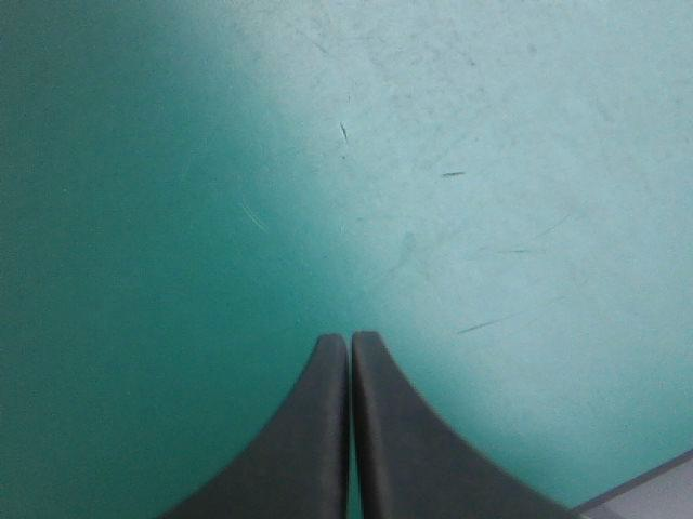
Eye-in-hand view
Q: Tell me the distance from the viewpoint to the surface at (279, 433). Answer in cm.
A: 7.8 cm
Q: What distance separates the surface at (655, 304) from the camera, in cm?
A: 19.5 cm
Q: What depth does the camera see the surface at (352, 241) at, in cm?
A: 21.5 cm
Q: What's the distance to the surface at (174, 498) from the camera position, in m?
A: 0.202 m
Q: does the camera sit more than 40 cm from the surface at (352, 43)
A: no
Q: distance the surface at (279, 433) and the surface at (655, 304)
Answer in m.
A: 0.169 m
